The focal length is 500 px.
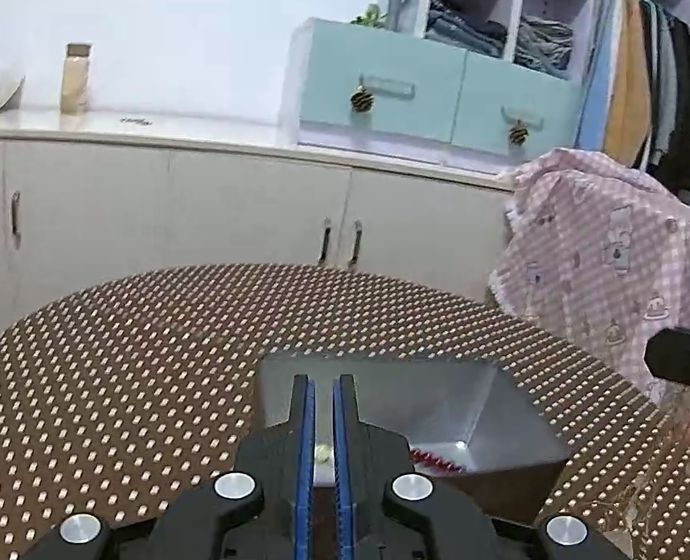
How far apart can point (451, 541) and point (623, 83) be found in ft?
4.477

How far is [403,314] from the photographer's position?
481mm

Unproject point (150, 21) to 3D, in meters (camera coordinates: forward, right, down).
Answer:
(1.184, -0.540, -0.727)

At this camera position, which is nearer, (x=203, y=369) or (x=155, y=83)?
(x=203, y=369)

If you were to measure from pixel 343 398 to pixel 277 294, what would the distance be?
0.370m

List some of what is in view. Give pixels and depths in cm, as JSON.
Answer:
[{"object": "grey metal box", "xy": [482, 414], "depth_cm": 28.8}]

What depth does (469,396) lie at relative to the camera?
289mm

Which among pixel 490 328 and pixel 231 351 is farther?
pixel 490 328

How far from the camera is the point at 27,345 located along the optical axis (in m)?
0.308

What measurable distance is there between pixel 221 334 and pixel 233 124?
101.8 centimetres

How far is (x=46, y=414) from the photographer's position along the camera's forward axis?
0.828ft

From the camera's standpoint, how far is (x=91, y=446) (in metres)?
0.240

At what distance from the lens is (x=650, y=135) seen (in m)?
1.146

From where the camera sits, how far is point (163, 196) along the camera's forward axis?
3.120 ft

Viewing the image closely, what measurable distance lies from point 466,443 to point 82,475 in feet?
0.748

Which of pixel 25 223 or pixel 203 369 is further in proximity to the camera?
pixel 25 223

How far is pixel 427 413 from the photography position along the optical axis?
11.30 inches

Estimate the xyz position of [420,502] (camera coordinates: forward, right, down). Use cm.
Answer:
(7.2, 1.2, 3.5)
